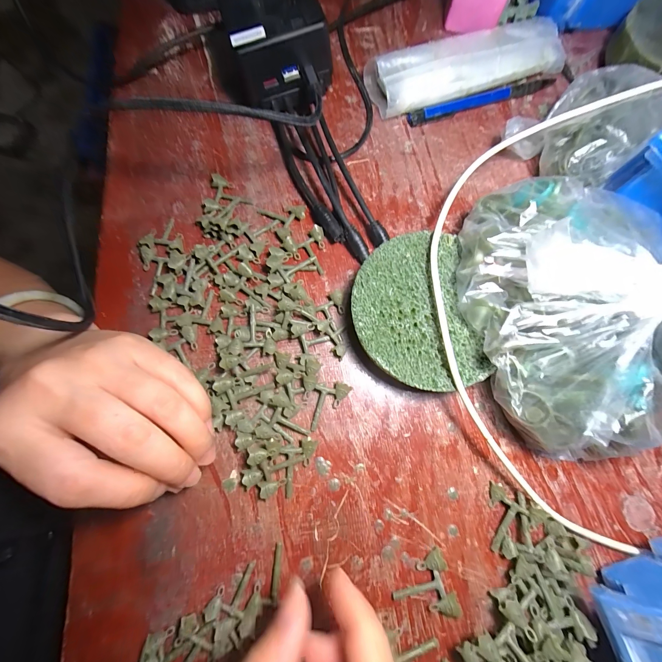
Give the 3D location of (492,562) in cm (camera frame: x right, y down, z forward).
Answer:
(10.1, 14.4, 17.9)

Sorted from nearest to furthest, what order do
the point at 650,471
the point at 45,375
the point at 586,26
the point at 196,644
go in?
the point at 45,375, the point at 196,644, the point at 650,471, the point at 586,26

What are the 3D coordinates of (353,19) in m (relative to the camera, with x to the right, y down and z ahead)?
(0.022, -0.305, 0.282)

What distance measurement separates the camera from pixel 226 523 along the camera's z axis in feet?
0.60

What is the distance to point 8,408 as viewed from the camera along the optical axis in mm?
121

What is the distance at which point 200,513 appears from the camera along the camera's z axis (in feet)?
0.61

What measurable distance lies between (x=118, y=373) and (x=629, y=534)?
316 millimetres

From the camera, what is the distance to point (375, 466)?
19.2 cm

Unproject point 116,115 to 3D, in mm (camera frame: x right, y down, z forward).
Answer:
(-188, -189, 253)

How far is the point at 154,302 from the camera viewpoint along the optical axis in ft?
0.69

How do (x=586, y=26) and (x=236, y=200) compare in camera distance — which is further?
(x=586, y=26)

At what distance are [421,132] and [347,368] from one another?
22.0cm

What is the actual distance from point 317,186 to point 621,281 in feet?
0.69

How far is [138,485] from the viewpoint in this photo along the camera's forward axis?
0.14 metres

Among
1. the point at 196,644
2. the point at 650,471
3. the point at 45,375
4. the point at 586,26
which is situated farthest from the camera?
the point at 586,26

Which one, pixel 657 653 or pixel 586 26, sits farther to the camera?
pixel 586 26

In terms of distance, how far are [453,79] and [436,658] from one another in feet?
1.36

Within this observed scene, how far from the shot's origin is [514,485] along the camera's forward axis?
0.19 metres

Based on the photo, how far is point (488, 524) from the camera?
7.27 inches

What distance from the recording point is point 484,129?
258 mm

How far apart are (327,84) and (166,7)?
0.654ft

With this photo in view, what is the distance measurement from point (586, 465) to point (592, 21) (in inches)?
15.81

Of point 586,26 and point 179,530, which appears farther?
point 586,26
